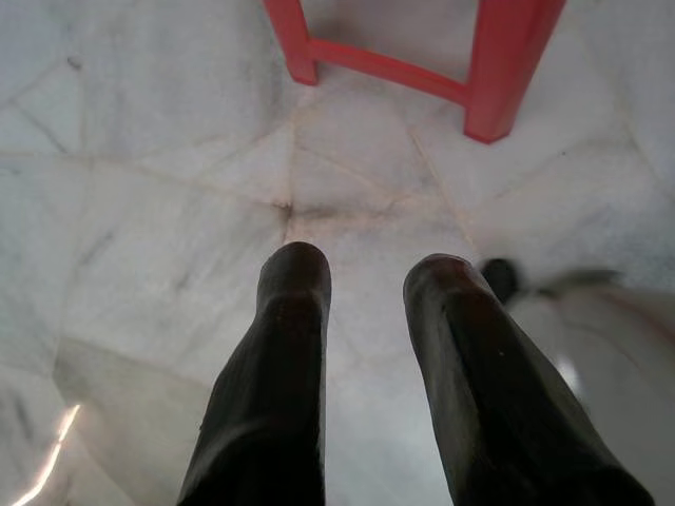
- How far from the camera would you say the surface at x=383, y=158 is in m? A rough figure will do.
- Looks like 0.62 m.
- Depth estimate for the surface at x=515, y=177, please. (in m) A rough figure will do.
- Approximately 0.58 m.
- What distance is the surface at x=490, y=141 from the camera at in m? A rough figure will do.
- Depth: 0.58 m.
